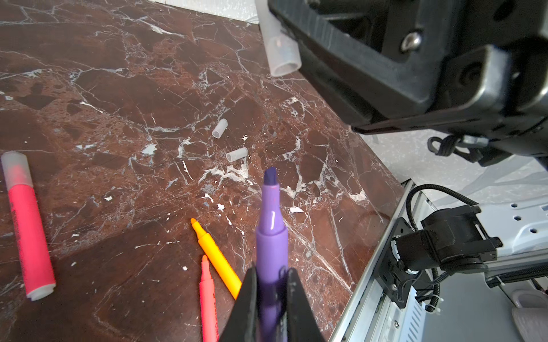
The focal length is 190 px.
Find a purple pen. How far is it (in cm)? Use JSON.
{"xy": [271, 228], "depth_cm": 8.0}
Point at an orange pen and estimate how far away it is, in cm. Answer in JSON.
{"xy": [210, 329], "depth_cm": 19.3}
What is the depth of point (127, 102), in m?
0.288
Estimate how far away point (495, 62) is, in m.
0.065
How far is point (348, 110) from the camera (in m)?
0.112
